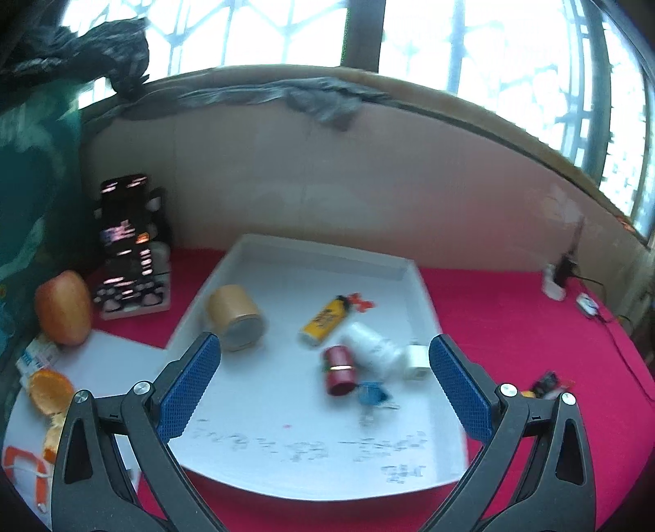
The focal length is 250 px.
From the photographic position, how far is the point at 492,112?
0.308 m

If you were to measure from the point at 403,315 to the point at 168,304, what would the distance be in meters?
0.293

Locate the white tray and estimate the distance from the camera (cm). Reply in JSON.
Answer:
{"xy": [287, 471], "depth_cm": 14.5}

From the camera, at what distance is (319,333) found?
0.830 feet

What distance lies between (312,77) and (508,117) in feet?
1.861

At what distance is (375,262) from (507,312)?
24.7cm

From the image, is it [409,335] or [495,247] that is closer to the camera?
[409,335]

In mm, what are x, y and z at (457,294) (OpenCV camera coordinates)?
(213, 41, 364)

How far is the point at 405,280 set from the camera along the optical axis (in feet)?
1.167

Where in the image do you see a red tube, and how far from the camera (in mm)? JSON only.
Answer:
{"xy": [339, 370], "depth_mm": 204}

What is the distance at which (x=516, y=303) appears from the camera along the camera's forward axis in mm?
356

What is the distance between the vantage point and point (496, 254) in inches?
16.57

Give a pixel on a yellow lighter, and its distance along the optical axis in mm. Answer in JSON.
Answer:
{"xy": [326, 319], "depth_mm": 270}

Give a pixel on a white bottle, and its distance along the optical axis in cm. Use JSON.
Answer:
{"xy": [373, 348], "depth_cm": 21.7}

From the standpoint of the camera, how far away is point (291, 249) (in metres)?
0.352

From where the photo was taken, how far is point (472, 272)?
1.391ft

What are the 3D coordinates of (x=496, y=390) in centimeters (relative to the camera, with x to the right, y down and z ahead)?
(5.8, 4.1, 6.4)

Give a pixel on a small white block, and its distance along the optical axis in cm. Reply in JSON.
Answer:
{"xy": [418, 360], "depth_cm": 22.1}

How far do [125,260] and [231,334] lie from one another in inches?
6.63

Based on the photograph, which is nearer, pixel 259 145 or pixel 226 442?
pixel 226 442

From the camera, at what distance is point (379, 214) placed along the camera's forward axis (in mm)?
364

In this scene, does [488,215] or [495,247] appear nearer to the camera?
[488,215]
